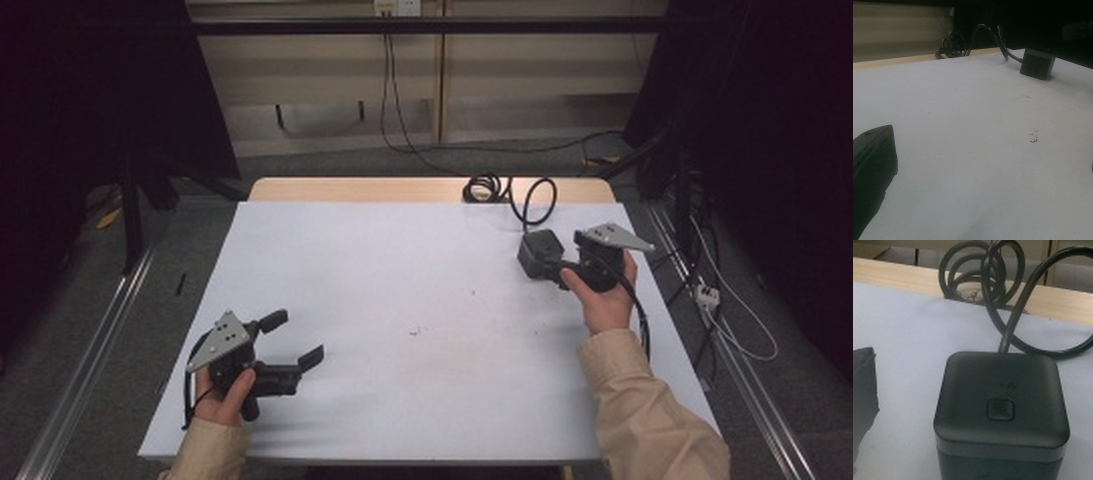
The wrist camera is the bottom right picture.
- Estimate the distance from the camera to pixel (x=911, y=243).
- roughly 147.3 centimetres
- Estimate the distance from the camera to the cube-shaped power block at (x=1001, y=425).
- roughly 13.6 centimetres
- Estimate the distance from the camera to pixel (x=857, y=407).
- roughly 8.3 centimetres
